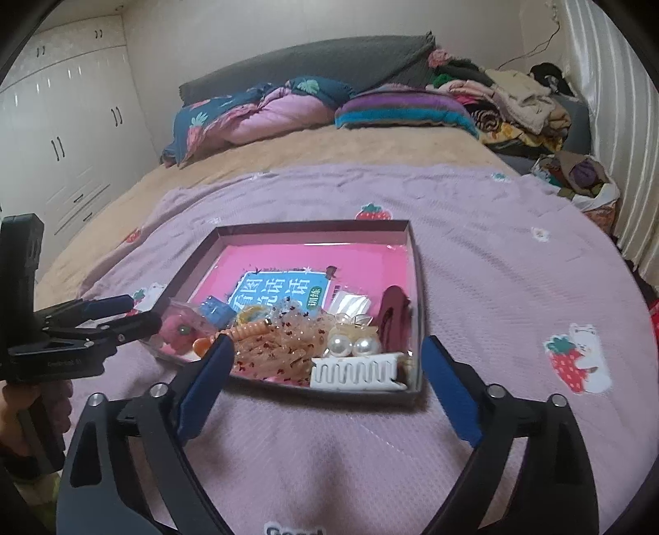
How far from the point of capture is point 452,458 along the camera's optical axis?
0.14 m

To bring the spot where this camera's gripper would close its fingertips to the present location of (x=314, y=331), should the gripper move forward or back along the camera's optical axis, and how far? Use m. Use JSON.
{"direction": "forward", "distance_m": 0.081}

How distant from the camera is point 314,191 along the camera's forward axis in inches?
19.54

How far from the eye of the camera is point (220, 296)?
1.035 ft

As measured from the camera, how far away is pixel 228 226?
383 mm

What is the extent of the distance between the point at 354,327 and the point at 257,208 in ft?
1.18

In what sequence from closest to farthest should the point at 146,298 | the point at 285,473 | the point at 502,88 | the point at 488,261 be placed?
the point at 285,473 → the point at 488,261 → the point at 146,298 → the point at 502,88

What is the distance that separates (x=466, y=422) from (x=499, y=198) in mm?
469

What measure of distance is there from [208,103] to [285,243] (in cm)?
128.1

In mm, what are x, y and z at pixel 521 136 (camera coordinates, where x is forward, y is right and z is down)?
(992, 1139, -783)

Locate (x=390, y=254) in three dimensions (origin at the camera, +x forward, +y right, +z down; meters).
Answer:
(0.327, 0.083, -0.022)

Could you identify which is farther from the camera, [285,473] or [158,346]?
[158,346]

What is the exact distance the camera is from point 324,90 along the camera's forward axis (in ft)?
3.31

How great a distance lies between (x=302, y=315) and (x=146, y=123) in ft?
10.20

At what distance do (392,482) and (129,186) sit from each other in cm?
291.1

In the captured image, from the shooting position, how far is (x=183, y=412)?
62 millimetres

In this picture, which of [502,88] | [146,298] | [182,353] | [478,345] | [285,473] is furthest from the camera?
[502,88]

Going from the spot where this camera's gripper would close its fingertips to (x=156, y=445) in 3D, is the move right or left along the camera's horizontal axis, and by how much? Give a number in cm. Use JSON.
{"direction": "left", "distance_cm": 4.7}

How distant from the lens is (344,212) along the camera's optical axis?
41.8 centimetres

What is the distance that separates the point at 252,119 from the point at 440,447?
1.35 metres

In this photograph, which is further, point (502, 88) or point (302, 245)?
point (502, 88)

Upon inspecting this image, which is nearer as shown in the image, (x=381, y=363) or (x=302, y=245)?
(x=381, y=363)

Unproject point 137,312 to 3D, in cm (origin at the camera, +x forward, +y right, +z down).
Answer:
(31.8, -30.4, 6.7)

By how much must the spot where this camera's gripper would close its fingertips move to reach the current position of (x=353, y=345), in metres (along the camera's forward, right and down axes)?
(0.069, 0.020, 0.024)

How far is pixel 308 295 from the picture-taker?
290 mm

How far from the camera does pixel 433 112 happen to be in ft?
2.79

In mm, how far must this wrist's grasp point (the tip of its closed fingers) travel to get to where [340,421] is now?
101
